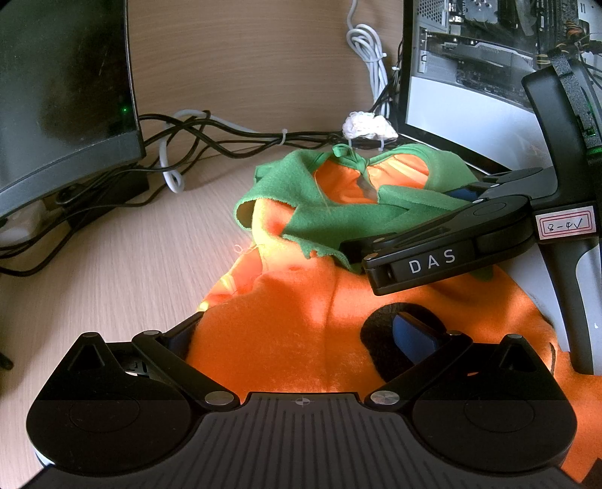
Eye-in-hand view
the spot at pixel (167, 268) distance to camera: 19 cm
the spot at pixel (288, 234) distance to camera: 17 cm
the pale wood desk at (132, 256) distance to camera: 21 cm
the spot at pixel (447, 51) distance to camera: 27 cm
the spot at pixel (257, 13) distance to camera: 27 cm
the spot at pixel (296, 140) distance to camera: 39 cm
